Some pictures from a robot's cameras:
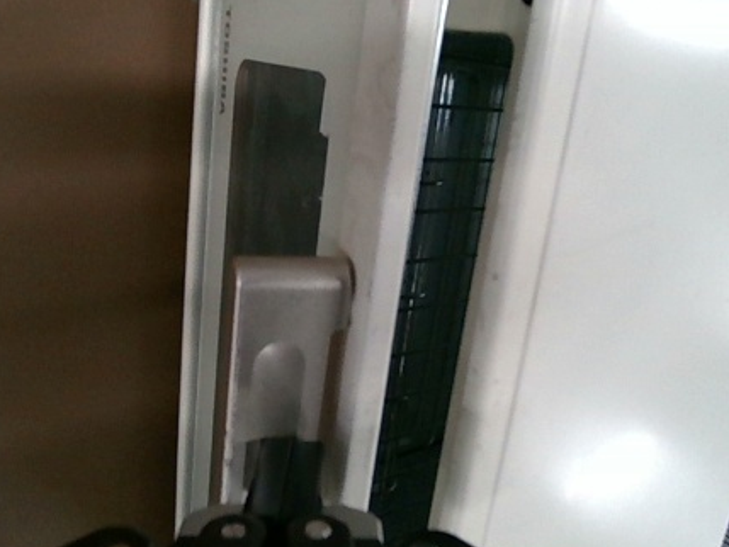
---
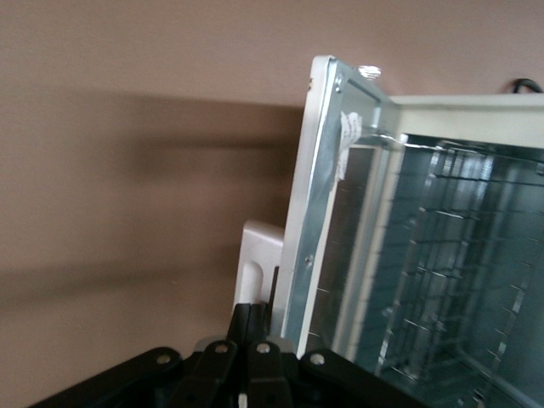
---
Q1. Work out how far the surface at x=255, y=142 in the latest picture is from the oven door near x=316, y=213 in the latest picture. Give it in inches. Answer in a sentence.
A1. It comes to 5.2 inches.

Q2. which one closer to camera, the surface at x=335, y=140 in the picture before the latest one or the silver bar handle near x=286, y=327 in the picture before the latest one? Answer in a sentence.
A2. The silver bar handle near x=286, y=327 in the picture before the latest one is closer to the camera.

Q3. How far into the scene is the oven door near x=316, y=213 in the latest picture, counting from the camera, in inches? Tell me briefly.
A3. Around 5.5 inches.

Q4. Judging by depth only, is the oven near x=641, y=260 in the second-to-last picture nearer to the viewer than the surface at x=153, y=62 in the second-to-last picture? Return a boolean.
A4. true

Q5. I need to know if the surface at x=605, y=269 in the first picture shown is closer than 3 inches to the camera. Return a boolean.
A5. false

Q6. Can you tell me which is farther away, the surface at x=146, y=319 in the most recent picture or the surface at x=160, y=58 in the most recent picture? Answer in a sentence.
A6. My answer is the surface at x=146, y=319 in the most recent picture.

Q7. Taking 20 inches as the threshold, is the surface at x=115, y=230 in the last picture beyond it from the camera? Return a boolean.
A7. false

